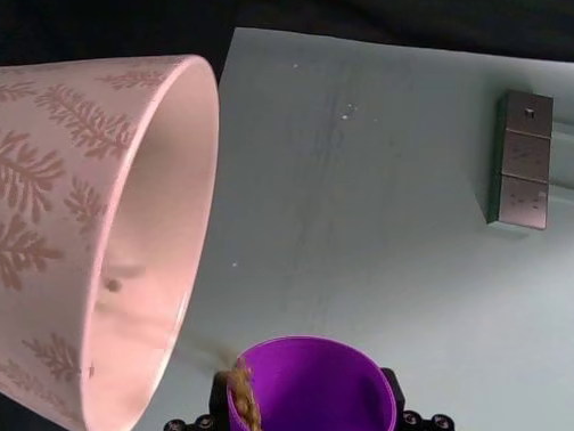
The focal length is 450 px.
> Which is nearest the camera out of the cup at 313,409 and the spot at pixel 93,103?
The closer one is the spot at pixel 93,103.
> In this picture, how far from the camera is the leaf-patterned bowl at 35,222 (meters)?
Maybe 0.10 m.
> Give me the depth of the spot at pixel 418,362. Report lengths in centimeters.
It's roughly 75 cm from the lens.
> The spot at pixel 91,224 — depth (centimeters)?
I'd estimate 10 cm.
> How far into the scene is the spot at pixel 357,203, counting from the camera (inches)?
Approximately 32 in.
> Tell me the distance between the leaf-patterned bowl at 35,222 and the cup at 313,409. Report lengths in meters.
About 0.11 m apart.
